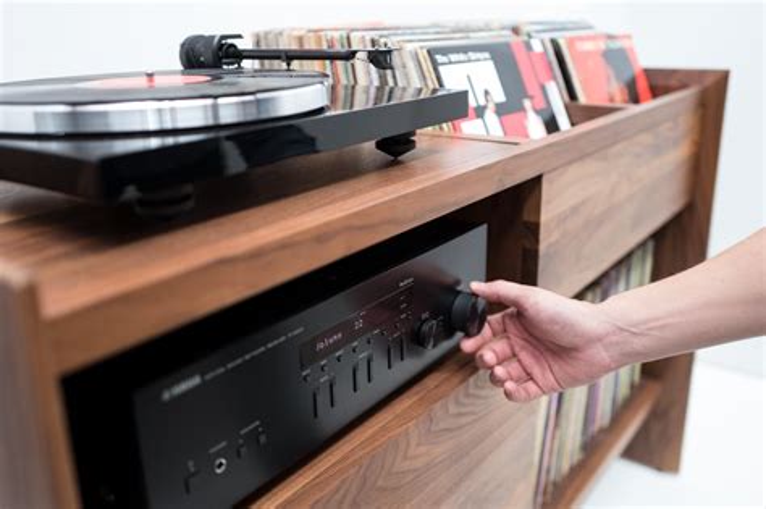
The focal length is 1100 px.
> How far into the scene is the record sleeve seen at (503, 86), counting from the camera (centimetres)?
Approximately 179.1 centimetres
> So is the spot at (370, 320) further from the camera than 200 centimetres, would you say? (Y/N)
N
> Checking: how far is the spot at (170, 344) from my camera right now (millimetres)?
Approximately 1175 millimetres
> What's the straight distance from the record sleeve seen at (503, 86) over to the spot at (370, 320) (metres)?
Approximately 0.616 metres
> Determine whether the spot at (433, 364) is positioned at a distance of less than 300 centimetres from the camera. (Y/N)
Y
